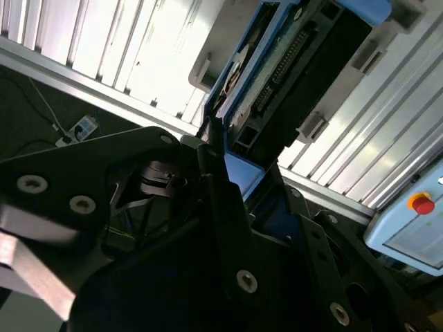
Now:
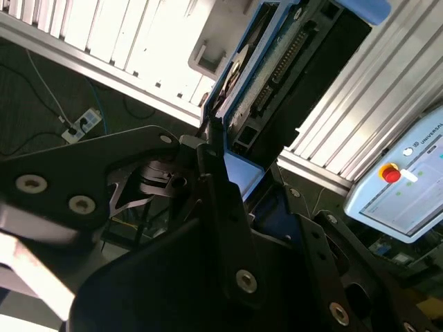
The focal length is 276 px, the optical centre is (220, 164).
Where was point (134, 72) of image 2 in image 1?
[125, 90]
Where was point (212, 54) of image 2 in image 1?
[216, 69]
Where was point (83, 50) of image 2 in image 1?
[64, 65]
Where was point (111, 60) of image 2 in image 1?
[98, 75]
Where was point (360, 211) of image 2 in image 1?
[384, 243]
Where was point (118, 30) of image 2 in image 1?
[105, 41]
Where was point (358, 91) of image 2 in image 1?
[388, 111]
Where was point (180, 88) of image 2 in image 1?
[179, 107]
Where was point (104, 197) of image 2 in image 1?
on the gripper
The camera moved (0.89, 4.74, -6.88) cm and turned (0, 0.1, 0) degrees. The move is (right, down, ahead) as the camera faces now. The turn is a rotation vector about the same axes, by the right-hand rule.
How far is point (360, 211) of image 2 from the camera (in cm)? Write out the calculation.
Match in image 1: (384, 243)
Lens distortion: small
Without the rotation = (384, 243) rotated by (0, -0.1, 0) degrees = (383, 243)
Disparity in y = 243 - 211 = 32 px
Pixels from centre = 243 - 164 = 79 px
Depth = (focal length * move down - pixels from centre * move ahead) / disparity = (276 * 4.74 - 79 * (-6.88)) / 32 = (1308.24 - (-543.52)) / 32 = 1851.76 / 32 = 57.9 cm
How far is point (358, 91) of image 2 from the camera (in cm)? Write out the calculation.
Match in image 1: (388, 111)
Lens distortion: small
Without the rotation = (388, 111) rotated by (0, -0.1, 0) degrees = (387, 111)
Disparity in x = 387 - 358 = 29 px
Pixels from centre = 387 - 220 = 167 px
Depth = (focal length * move right - pixels from centre * move ahead) / disparity = (276 * 0.89 - 167 * (-6.88)) / 29 = (245.64 - (-1148.96)) / 29 = 1394.6 / 29 = 48.1 cm
